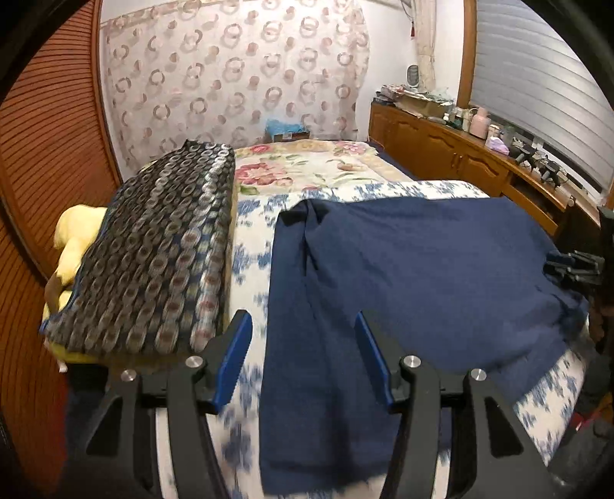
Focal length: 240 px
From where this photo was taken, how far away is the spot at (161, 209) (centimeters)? That's 19.9 cm.
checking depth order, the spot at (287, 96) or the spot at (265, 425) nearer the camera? The spot at (265, 425), it seems.
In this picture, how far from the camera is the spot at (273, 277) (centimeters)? The camera is 23.3 cm from the spot at (273, 277).
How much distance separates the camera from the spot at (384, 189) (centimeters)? Its depth is about 38.8 cm.
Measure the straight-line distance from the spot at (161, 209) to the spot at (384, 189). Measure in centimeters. Best guess: 34.6 cm.
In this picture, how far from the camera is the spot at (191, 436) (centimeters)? Its depth is about 4.2 cm.
